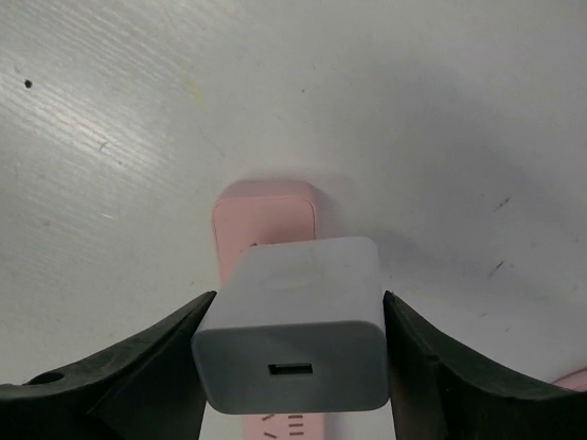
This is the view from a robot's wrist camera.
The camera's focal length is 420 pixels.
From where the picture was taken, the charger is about 109 mm away.
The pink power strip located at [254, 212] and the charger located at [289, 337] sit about 74 mm from each other.
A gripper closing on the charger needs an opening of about 50 mm.
